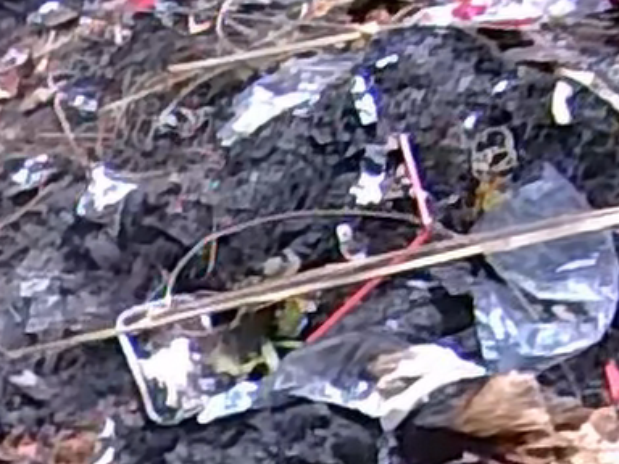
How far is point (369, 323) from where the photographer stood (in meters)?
0.992

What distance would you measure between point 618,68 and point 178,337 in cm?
44.9

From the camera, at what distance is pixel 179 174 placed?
114.2cm

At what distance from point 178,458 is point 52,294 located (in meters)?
0.229

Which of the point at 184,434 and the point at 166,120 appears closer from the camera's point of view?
the point at 184,434

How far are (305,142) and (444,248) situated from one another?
7.23 inches

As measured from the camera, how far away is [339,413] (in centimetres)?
94.5

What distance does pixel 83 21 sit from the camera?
4.936 feet

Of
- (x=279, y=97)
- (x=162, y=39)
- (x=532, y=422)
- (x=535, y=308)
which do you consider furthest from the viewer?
(x=162, y=39)

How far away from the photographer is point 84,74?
1.380 meters

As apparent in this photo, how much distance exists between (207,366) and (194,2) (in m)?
0.592

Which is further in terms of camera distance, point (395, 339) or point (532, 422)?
point (395, 339)

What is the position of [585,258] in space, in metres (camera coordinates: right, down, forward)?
(0.219, 0.021, 0.993)

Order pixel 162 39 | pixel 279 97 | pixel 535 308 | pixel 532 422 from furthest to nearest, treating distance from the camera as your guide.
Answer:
pixel 162 39, pixel 279 97, pixel 535 308, pixel 532 422

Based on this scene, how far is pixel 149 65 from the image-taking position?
133.5 cm

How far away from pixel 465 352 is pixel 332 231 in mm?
163

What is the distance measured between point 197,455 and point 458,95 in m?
0.385

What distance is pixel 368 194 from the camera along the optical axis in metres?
1.050

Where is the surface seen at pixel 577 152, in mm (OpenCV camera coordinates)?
(220, -66, 1022)

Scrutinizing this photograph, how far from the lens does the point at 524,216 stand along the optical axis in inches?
38.86

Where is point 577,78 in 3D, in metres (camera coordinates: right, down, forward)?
(0.234, -0.135, 1.086)

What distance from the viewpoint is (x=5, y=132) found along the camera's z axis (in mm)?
1319

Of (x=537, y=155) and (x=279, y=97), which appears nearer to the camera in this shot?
(x=537, y=155)
